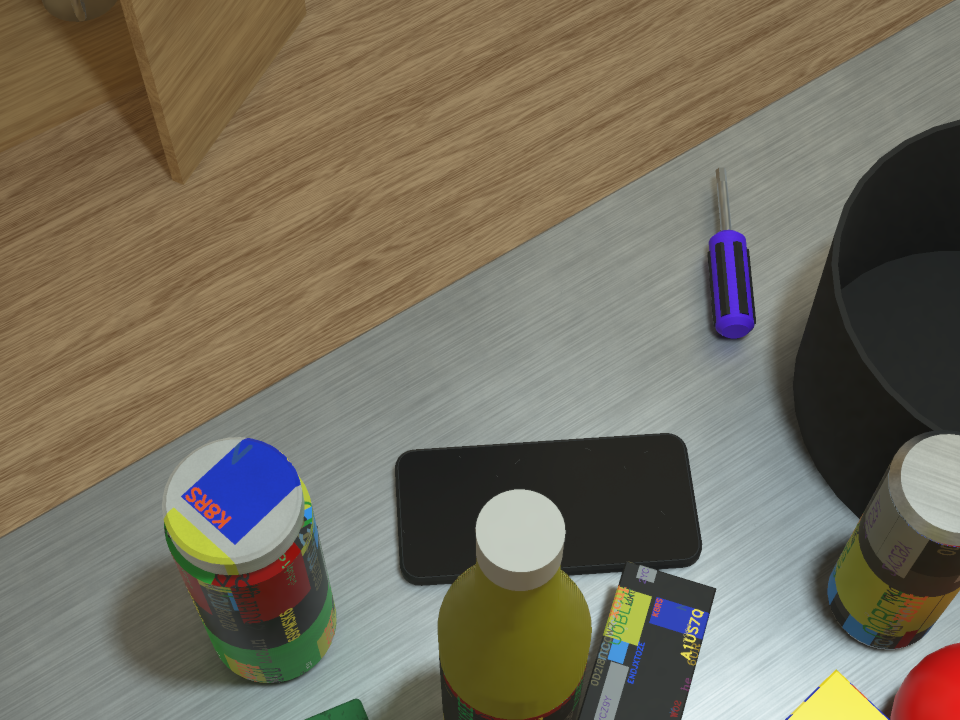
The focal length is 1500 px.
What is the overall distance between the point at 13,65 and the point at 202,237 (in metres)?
0.322

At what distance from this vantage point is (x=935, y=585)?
64.4 centimetres

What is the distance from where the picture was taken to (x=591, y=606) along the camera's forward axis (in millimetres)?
731

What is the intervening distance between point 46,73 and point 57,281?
27.2 cm

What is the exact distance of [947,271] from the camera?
0.824 m

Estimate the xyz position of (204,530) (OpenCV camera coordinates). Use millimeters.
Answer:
(-108, 67, 590)

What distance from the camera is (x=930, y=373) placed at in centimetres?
79.2

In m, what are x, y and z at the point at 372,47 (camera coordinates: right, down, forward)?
(-0.123, -0.358, 1.715)

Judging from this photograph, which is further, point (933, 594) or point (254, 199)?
point (254, 199)

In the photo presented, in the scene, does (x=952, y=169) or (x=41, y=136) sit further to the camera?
(x=41, y=136)

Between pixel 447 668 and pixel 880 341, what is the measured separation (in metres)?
0.343

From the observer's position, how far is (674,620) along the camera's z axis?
2.264 ft

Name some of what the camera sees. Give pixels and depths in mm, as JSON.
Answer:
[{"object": "jar", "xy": [251, 557], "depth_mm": 586}, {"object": "can", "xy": [903, 548], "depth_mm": 628}]

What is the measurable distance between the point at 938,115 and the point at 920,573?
1.152ft

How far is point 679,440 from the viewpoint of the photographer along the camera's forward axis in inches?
30.21

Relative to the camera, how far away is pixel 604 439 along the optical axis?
2.518 ft

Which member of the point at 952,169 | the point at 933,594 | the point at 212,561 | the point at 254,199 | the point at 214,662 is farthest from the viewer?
the point at 254,199

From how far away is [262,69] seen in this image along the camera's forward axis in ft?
5.526
